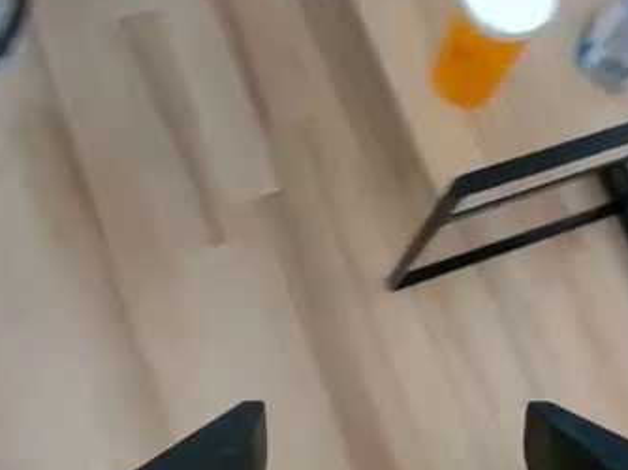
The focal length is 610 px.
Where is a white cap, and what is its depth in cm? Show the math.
Pixel: (519, 8)
Edges: (463, 8), (555, 8)
Size in the image = 555 − 463 = 92 px
Physical size ≈ 4.2 cm
Distance from the camera = focal length × physical size ÷ size in the image = 610 × 4.2 ÷ 92 = 27.8 cm
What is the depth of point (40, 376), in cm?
41.7
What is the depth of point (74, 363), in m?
0.422
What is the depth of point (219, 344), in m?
0.438
